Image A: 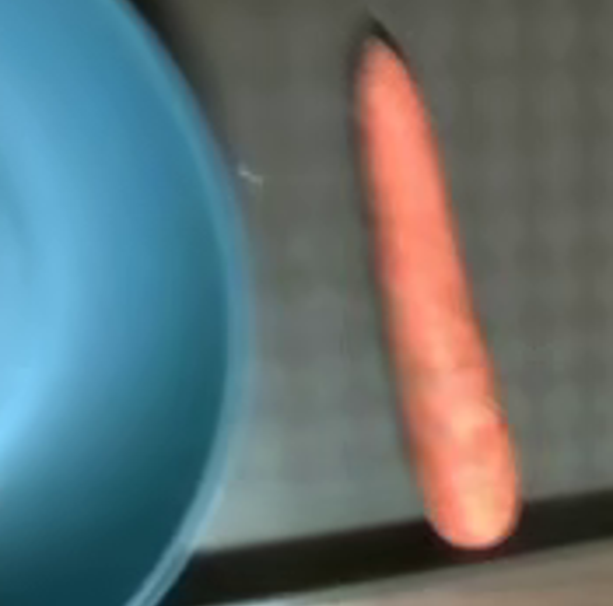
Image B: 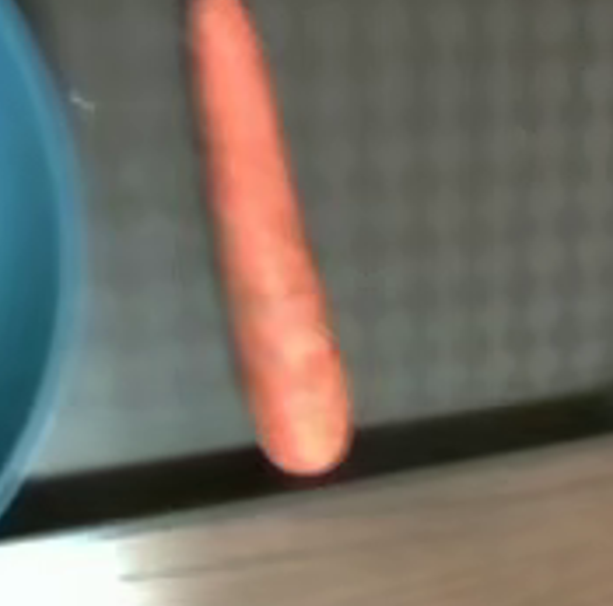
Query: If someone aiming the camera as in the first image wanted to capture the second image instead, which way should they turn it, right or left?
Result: Right
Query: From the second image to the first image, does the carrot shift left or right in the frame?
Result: Right
